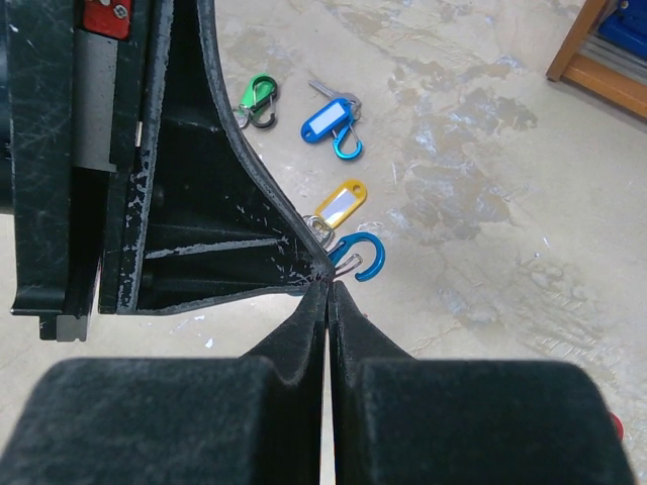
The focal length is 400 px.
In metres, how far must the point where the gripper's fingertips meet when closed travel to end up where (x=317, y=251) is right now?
0.02

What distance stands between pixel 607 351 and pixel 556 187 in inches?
4.79

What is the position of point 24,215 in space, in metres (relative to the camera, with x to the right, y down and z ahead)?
(-0.066, -0.007, 0.085)

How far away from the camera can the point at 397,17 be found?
36.2 centimetres

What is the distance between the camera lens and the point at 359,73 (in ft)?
1.15

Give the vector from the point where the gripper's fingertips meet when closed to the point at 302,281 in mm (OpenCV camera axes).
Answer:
(-10, -2, 10)

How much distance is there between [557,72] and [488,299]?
0.19 meters

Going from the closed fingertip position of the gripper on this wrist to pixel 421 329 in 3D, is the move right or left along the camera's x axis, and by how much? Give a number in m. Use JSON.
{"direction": "right", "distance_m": 0.066}

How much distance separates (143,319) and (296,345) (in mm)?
271

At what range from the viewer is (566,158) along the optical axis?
0.30m

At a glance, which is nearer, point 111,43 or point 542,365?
point 542,365

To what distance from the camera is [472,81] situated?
0.33 m

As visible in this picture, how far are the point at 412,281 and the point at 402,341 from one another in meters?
0.04

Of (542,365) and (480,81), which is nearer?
(542,365)

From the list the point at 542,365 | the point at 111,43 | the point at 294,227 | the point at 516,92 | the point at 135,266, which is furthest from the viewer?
the point at 516,92

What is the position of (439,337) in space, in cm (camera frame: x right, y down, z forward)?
(7.7, 6.4, 28.1)

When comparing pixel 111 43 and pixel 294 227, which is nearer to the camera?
pixel 111 43

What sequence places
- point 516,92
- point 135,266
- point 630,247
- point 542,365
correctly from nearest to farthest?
point 542,365 < point 135,266 < point 630,247 < point 516,92

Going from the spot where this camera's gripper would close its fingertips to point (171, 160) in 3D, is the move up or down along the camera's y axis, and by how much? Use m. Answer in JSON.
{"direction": "up", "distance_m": 0.040}

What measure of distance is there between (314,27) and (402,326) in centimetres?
28.5

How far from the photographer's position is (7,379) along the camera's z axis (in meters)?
0.32

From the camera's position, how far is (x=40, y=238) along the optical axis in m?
0.09

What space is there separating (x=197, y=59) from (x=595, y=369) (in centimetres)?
29.7

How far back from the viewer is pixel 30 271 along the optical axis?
3.59 inches

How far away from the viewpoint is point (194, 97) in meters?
0.10

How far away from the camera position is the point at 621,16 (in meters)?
0.31

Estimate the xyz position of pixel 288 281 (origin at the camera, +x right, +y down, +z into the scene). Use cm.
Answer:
(-1.6, 1.3, 15.6)
